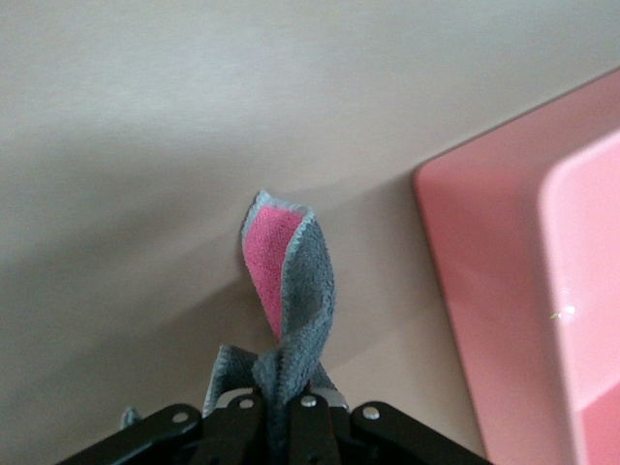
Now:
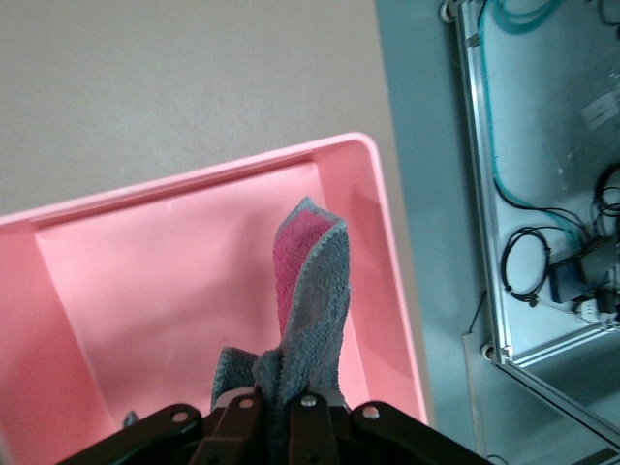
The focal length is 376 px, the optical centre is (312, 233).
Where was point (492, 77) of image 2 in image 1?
out of view
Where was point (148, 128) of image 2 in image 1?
[509, 40]
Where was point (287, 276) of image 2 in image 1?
moved
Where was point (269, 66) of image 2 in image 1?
out of view
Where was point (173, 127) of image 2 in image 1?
[530, 36]
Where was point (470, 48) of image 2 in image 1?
out of view
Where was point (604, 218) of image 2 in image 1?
out of view
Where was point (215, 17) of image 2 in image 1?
out of view
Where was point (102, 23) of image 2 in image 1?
out of view
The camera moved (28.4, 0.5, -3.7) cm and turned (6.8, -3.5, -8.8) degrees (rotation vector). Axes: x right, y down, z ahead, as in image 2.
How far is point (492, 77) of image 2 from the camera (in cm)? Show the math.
In image 1: out of view, so can't triangulate
Depth ≈ 99.4 cm
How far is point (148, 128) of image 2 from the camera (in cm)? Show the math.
In image 1: (509, 40)
Lens distortion: small
With the camera's turn undone = (509, 40) rotated by (-6.8, 3.5, 8.8) degrees = (553, 120)
Shift in x = 553 - 148 = 405 px
Pixels from centre = 553 - 312 = 241 px
Depth = (focal length * move right - pixels from centre * move ahead) / shift = (376 * 28.4 - 241 * (-3.7)) / 405 = (10678.4 - (-891.7)) / 405 = 11570.1 / 405 = 28.6 cm
